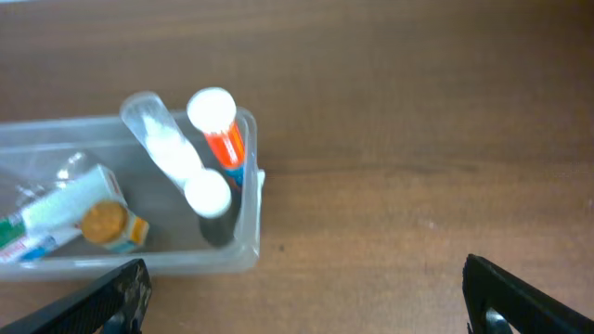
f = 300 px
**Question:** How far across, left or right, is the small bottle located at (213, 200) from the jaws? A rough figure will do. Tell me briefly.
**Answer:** Maybe 57 mm left.

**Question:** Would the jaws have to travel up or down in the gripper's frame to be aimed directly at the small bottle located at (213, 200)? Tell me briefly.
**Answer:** Go down.

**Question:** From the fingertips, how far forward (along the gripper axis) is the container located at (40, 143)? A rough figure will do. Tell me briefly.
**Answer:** 203 mm in the pointing direction.

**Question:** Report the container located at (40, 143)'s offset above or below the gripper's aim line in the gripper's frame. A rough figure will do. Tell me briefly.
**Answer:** It's 31 mm down in the gripper's frame.

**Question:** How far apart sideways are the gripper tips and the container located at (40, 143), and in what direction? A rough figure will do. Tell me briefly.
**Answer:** Maybe 252 mm left.

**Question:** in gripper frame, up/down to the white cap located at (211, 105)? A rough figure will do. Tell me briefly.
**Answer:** 20 mm up in the wrist view.

